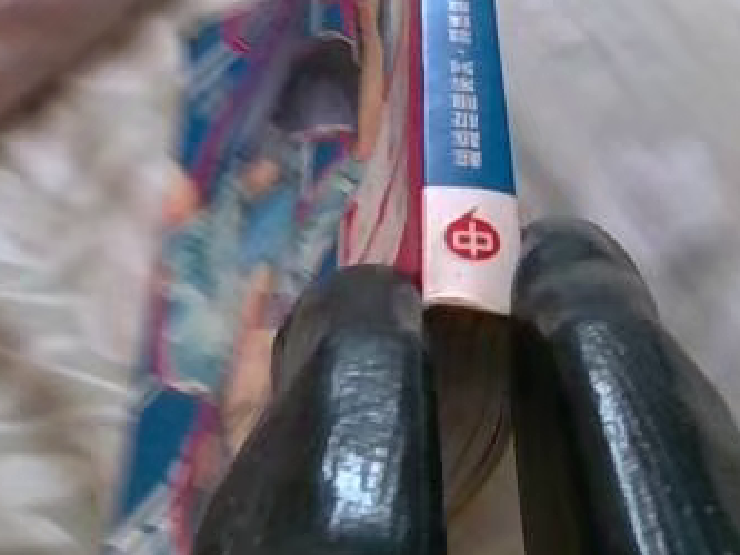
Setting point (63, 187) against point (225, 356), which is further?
point (63, 187)

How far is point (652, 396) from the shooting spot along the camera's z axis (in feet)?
0.209

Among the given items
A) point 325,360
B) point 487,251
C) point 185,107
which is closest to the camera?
point 325,360

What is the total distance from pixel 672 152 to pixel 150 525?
0.527ft

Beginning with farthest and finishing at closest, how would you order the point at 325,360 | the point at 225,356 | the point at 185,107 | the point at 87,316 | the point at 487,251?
the point at 185,107
the point at 87,316
the point at 225,356
the point at 487,251
the point at 325,360

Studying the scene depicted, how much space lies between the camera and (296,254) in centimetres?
20.1

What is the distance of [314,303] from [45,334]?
19.3cm

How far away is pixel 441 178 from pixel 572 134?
0.537ft

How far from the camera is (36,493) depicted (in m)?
0.225

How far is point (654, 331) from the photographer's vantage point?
0.235 feet

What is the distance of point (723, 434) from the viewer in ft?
0.207

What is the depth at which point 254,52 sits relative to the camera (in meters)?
0.277

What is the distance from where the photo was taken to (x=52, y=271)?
0.877 feet

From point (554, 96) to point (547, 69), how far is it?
0.041 ft

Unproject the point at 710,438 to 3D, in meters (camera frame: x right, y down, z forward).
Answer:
(0.024, 0.011, 0.062)

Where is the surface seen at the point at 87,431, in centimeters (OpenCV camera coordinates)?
(-7.0, 3.8, 23.2)

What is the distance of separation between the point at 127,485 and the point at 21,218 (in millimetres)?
105

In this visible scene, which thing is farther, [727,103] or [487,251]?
[727,103]

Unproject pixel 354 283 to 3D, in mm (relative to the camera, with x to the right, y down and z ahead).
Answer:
(-1, 0, 81)

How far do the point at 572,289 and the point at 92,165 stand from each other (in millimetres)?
241

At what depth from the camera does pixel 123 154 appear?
291 mm

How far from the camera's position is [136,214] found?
0.275m

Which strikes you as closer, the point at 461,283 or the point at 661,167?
the point at 461,283
